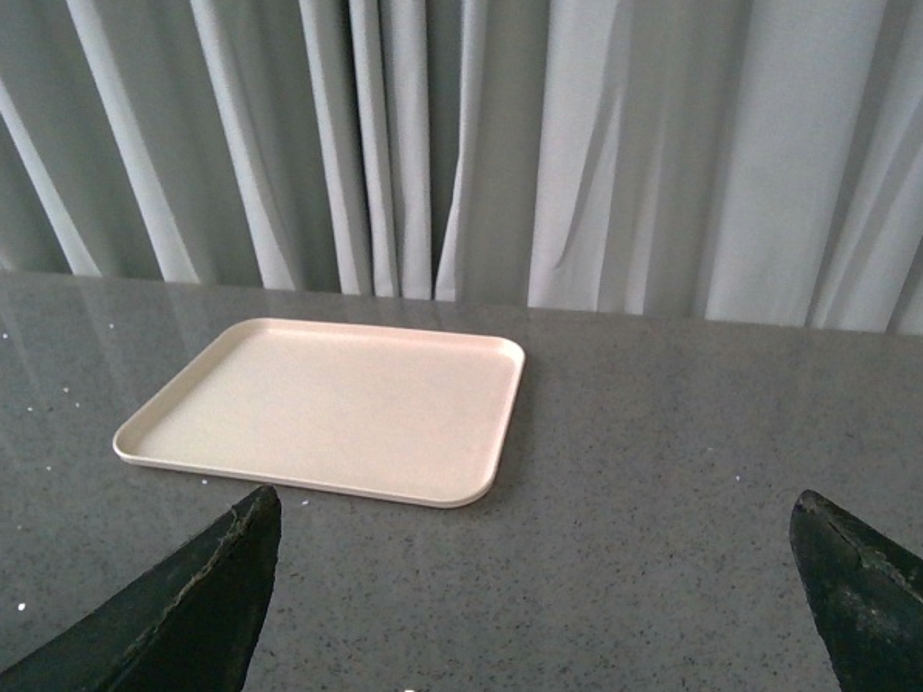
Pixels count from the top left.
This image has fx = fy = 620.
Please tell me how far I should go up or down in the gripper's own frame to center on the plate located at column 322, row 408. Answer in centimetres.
The gripper should go 22.3 centimetres down.
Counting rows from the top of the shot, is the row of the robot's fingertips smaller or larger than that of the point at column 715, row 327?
The row number is larger for the robot's fingertips.
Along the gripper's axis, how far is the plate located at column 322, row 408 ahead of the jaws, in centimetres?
Around 36.1 centimetres forward.
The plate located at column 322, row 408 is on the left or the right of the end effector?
That's left.
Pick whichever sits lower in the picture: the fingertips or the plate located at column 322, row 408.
The fingertips are lower in the picture.
